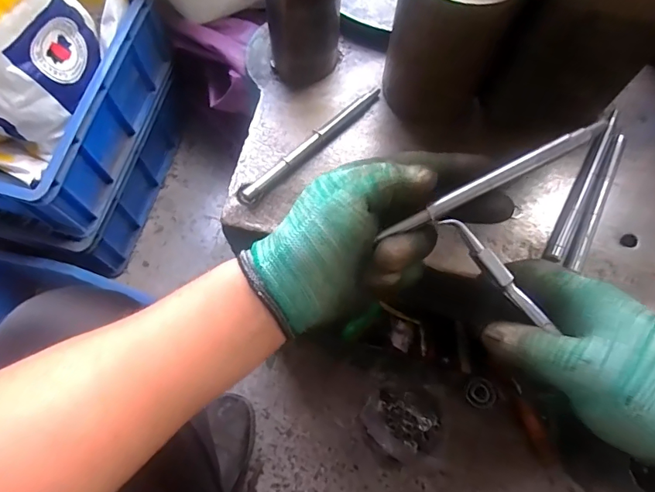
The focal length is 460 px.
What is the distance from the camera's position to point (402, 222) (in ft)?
0.968

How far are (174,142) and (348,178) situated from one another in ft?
2.398

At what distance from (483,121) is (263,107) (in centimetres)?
20.8

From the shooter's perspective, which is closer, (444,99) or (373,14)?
(444,99)

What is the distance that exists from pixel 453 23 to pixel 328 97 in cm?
15.5

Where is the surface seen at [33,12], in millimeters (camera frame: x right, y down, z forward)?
(-370, -293, 570)

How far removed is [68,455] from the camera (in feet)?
0.820

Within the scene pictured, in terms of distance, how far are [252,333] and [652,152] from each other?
0.384m

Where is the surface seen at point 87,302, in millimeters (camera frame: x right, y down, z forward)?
(-199, 47, 373)

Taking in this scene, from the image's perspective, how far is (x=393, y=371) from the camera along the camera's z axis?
2.541ft

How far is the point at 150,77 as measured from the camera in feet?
2.515

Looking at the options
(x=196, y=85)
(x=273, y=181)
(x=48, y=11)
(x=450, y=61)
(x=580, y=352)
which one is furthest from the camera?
(x=196, y=85)

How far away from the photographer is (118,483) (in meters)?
0.278

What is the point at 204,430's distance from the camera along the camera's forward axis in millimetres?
397

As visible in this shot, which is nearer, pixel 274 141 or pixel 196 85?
pixel 274 141

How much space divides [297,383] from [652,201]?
56.1 centimetres

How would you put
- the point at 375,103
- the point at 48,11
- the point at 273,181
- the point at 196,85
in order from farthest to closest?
the point at 196,85, the point at 48,11, the point at 375,103, the point at 273,181

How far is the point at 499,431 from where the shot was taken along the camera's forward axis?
29.51 inches

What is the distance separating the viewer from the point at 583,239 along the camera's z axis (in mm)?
388

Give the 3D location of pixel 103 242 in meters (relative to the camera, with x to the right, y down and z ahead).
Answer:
(-0.369, -0.006, 0.742)

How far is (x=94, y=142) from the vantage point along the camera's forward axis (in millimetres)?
663

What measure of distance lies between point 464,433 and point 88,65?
82.6 centimetres

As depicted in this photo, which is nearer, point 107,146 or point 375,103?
point 375,103
